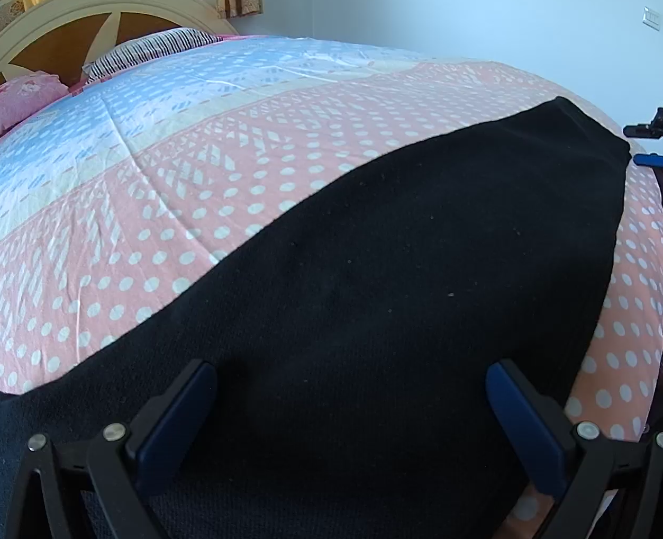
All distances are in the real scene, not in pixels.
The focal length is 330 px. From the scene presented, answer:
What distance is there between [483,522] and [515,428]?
0.035m

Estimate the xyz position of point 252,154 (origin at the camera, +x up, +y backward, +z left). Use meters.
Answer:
(0.092, -0.245, 0.064)

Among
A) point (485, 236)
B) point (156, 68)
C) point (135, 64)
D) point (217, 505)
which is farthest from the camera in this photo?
point (135, 64)

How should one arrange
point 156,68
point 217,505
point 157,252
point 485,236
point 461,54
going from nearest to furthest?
point 217,505 < point 485,236 < point 157,252 < point 156,68 < point 461,54

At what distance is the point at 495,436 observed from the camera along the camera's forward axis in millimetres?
89

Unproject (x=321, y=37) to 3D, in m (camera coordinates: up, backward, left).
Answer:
(1.628, -1.850, 0.090)

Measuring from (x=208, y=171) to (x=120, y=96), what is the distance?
568 millimetres

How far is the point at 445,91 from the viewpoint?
37.3cm

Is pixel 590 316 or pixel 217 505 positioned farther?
pixel 590 316

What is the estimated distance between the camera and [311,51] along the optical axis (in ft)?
2.215

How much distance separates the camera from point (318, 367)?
0.355 ft

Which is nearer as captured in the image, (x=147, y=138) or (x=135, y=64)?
(x=147, y=138)

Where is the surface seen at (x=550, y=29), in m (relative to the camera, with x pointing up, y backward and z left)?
(1.051, -0.862, -0.930)

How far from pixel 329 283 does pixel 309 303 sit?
1.3 cm

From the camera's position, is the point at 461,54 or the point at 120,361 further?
the point at 461,54

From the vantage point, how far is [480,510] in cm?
7.4

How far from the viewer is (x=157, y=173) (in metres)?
0.244

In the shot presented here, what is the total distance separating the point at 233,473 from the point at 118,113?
58.4 cm

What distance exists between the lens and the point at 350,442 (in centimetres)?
9.2

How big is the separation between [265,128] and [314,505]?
294 mm

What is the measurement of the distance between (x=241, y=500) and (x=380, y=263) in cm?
10.9

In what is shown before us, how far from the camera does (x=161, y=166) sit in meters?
0.253

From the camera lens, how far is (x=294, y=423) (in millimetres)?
97
